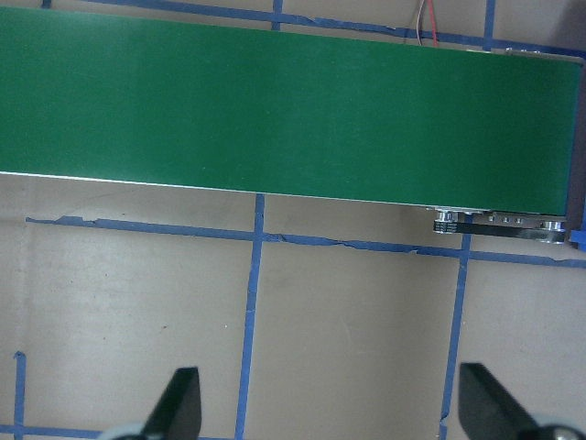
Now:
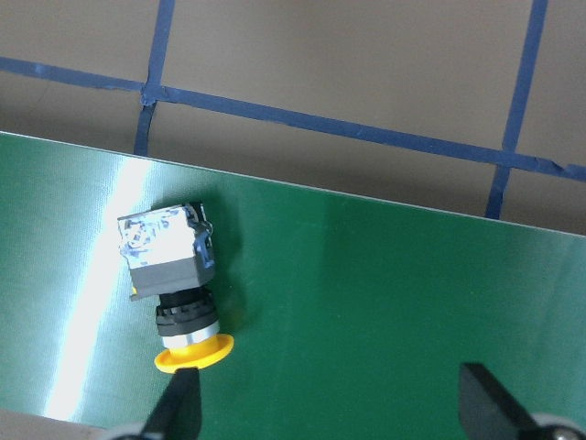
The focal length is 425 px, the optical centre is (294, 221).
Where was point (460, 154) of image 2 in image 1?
[249, 17]
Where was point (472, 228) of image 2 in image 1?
[231, 35]
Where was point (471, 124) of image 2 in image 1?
out of view
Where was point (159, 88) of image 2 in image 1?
out of view
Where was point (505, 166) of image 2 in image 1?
[278, 22]
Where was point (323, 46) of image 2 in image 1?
out of view
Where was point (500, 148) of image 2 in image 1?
[273, 11]
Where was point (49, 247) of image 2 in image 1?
out of view
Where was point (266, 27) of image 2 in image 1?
out of view
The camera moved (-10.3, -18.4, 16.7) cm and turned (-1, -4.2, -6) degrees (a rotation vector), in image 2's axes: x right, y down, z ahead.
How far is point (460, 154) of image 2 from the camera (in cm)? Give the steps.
Match in image 1: (249, 17)
Lens distortion: small
Without the rotation = (249, 17) rotated by (1, 4.2, 6) degrees = (302, 6)
Shift in x = 302 - 460 = -158 px
Pixels from centre = 302 - 294 = 8 px
Depth = (focal length · move right - pixels from centre · move ahead) / shift = (425 · (-10.3) - 8 · 16.7) / (-158) = (-4377.5 - 133.6) / (-158) = -4511.1 / (-158) = 28.6 cm
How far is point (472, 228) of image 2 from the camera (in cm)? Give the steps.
Match in image 1: (231, 35)
Lens distortion: small
Without the rotation = (231, 35) rotated by (1, 4.2, 6) degrees = (282, 23)
Shift in y = 23 - 228 = -205 px
Pixels from centre = 23 - 221 = -198 px
Depth = (focal length · move down - pixels from centre · move ahead) / shift = (425 · (-18.4) - (-198) · 16.7) / (-205) = (-7820 - (-3306.6)) / (-205) = -4513.4 / (-205) = 22.0 cm
